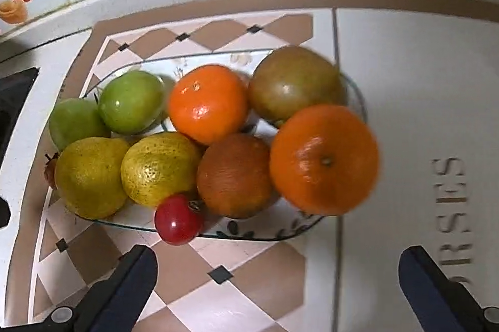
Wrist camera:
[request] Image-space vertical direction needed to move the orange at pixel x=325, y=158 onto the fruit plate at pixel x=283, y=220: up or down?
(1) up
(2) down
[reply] (2) down
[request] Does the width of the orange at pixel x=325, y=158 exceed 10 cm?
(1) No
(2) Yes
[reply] (1) No
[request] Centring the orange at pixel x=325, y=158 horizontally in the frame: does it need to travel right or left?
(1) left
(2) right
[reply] (1) left
